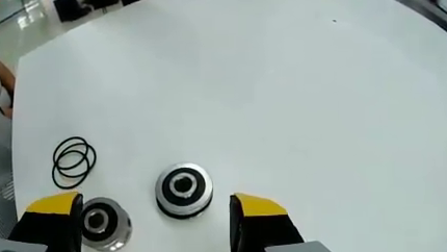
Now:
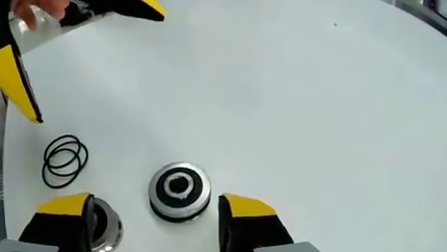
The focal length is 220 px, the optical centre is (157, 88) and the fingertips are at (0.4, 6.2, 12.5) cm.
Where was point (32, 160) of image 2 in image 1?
[42, 162]
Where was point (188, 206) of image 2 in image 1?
[192, 204]
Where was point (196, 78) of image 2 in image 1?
[197, 76]
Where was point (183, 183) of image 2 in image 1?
[187, 183]
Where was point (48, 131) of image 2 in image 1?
[55, 133]
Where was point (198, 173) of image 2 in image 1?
[200, 173]
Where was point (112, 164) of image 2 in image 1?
[119, 164]
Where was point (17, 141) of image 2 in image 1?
[24, 142]
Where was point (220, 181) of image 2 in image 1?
[222, 180]
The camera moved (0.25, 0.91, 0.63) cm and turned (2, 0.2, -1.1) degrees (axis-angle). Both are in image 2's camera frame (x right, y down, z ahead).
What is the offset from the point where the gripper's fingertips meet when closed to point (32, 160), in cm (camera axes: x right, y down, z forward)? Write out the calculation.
Match in image 1: (42, 162)
Lens distortion: too large to triangulate
Estimated depth ≈ 19.8 cm
Right of the camera ≈ -13.2 cm
Down from the camera ≈ 7.7 cm
From the fingertips = (right, down, depth) - fingertips = (-13.2, 7.7, 19.8) - (0.4, 6.2, 12.5) = (-13.6, 1.5, 7.3) cm
Between the fingers? no
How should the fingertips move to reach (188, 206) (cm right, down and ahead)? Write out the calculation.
Match in image 1: (192, 204)
Lens distortion: too large to triangulate
Estimated depth ≈ 12.2 cm
Right of the camera ≈ 1.9 cm
Down from the camera ≈ 7.3 cm
From the fingertips = (right, down, depth) - fingertips = (1.9, 7.3, 12.2) - (0.4, 6.2, 12.5) = (1.5, 1.1, -0.3) cm
Between the fingers? maybe
